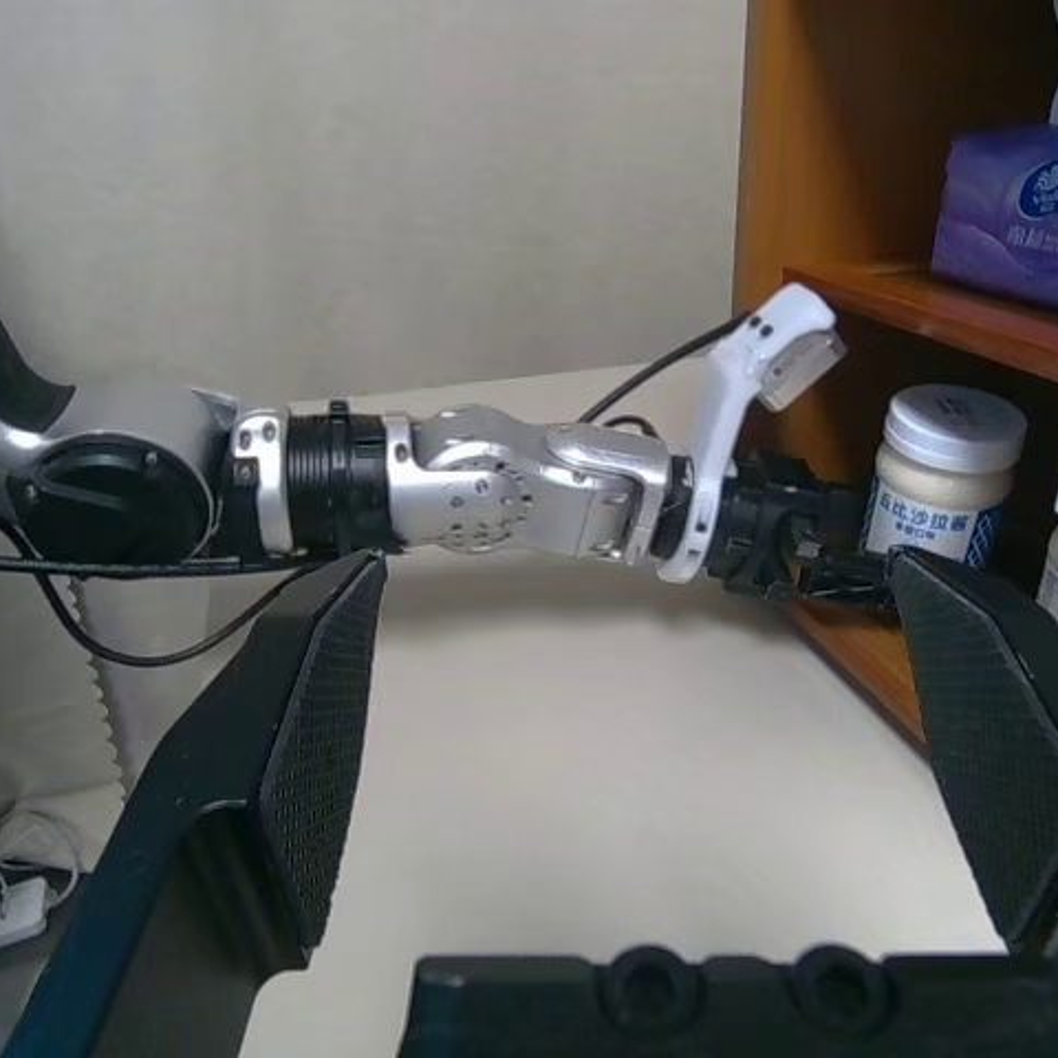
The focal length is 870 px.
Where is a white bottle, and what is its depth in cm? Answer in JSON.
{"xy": [955, 439], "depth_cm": 31.2}
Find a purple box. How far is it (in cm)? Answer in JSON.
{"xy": [1056, 214], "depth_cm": 29.2}
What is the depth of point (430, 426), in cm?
34.7
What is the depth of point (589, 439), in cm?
35.3
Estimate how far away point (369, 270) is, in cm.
90.1
